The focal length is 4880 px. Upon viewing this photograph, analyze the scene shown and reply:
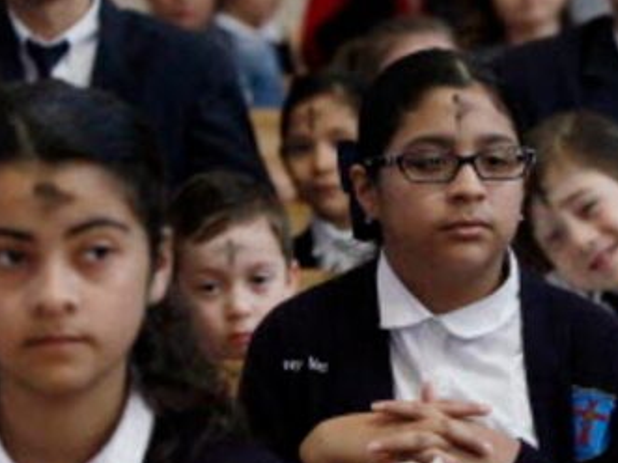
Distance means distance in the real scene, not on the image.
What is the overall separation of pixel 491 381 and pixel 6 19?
3513mm

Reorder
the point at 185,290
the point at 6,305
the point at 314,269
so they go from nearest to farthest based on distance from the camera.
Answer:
the point at 6,305
the point at 185,290
the point at 314,269

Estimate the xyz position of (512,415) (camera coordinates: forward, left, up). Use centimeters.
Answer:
(773, -32, -29)

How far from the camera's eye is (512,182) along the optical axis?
766 centimetres

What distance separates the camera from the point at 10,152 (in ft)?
19.2

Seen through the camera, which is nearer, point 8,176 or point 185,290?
point 8,176

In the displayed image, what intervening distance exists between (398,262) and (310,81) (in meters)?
4.24

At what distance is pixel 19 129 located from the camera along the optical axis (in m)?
5.88

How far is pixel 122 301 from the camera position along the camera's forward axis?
5.79 meters

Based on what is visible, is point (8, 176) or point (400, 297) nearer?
point (8, 176)

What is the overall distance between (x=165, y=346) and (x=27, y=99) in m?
0.37

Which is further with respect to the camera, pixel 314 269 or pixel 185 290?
pixel 314 269

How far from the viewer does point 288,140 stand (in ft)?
39.1

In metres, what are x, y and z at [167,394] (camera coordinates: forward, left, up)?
(6.04, 0.18, -0.20)

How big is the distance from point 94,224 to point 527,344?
2.00 metres

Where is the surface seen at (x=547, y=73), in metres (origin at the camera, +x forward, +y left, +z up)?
(11.24, -0.55, 0.36)

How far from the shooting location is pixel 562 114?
9.79 m

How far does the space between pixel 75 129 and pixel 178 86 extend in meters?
5.00

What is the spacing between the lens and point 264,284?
9.19 meters

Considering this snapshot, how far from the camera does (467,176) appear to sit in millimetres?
7636

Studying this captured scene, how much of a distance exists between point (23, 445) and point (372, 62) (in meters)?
6.11

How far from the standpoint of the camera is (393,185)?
7712 millimetres

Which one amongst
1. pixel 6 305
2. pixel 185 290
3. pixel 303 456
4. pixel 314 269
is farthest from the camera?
pixel 314 269
